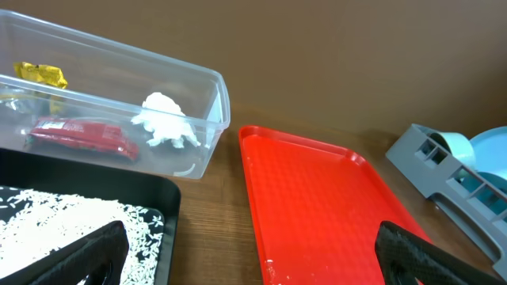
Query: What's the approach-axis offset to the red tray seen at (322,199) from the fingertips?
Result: 10.4 inches
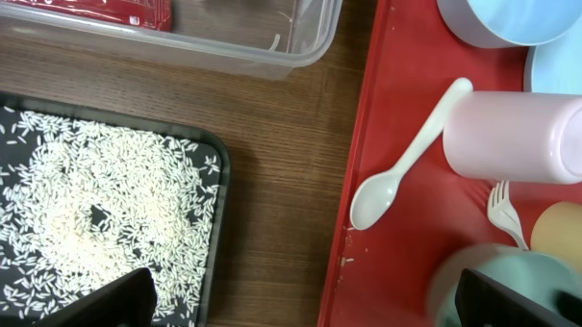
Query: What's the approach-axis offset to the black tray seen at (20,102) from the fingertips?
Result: 5.6 inches
